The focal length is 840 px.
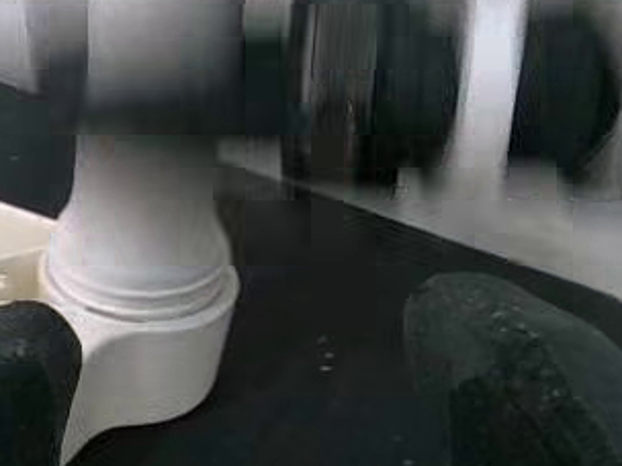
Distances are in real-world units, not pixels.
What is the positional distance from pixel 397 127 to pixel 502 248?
0.775ft

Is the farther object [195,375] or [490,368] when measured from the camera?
[195,375]

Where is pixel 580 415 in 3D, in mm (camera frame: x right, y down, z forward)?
(22, 15, 71)

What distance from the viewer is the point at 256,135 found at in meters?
0.198

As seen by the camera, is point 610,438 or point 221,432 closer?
point 610,438

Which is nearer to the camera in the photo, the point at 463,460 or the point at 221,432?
the point at 463,460

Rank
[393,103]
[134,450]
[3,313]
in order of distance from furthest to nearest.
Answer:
[134,450]
[393,103]
[3,313]

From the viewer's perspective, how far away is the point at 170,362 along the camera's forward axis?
0.758ft

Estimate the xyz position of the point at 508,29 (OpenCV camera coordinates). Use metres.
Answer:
(0.042, -0.044, 0.188)

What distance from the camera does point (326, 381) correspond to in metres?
0.285

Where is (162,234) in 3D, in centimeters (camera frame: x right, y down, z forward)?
(-3.9, 0.1, 21.7)

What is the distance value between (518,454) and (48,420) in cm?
4.5

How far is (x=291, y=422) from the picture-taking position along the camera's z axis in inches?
10.39

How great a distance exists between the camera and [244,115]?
0.197 meters

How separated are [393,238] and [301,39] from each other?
206mm

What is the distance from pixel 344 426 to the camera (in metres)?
0.268

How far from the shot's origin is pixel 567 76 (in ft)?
0.623

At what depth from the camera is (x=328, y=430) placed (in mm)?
264

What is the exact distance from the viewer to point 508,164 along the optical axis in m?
0.198

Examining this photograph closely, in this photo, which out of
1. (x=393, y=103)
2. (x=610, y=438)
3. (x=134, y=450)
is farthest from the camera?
(x=134, y=450)

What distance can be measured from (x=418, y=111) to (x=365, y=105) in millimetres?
12

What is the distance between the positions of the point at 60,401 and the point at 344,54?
4.73 inches

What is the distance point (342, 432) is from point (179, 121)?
0.118 metres
